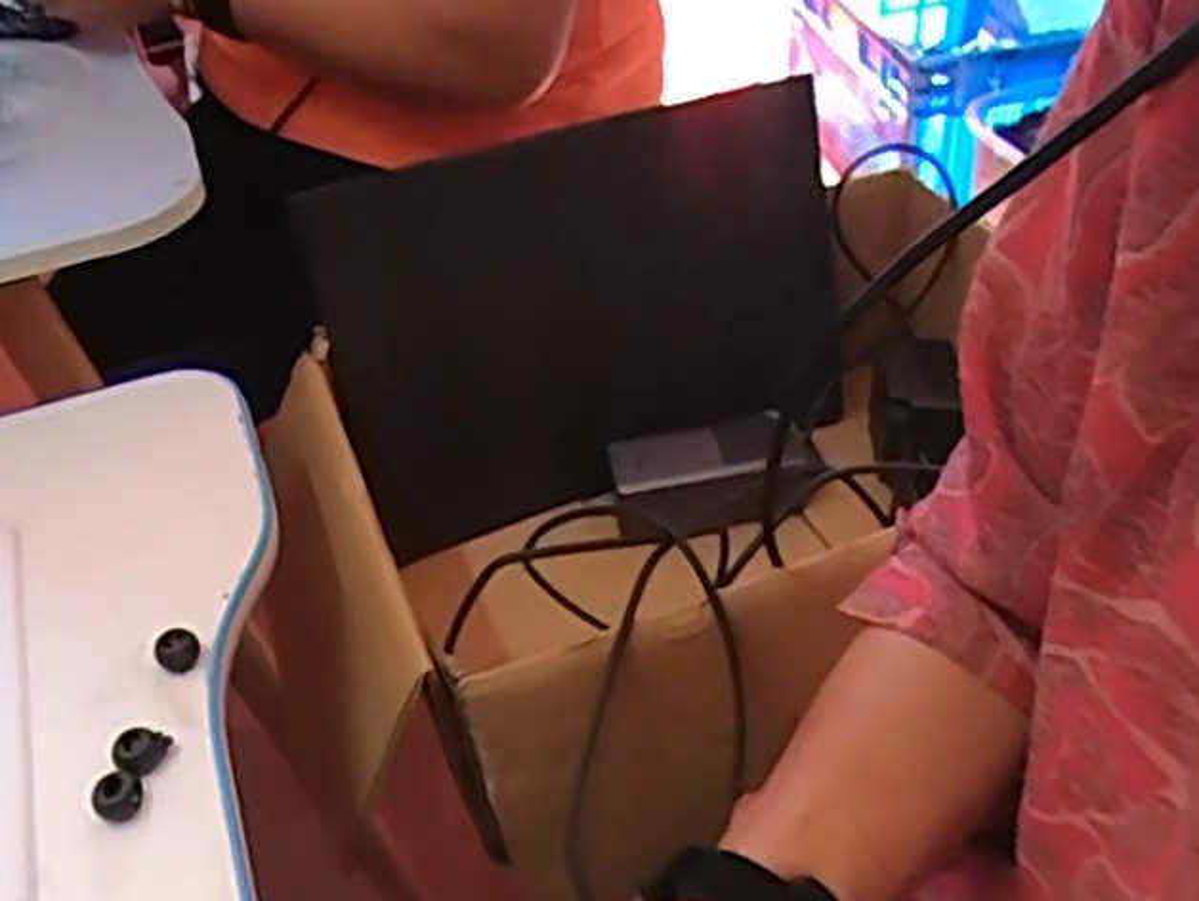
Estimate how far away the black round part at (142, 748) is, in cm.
45.7
